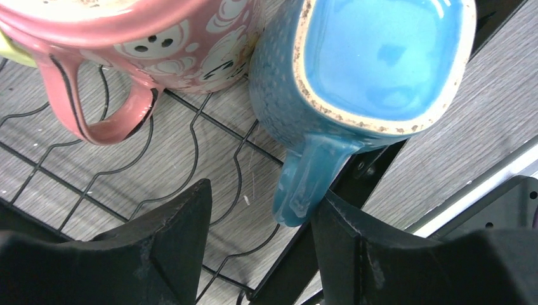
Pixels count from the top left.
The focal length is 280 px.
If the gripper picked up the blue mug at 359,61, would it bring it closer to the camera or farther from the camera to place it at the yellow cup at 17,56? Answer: Farther
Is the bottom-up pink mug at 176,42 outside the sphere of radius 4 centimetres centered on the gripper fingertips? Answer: Yes
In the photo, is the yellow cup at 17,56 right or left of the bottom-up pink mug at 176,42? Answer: Left
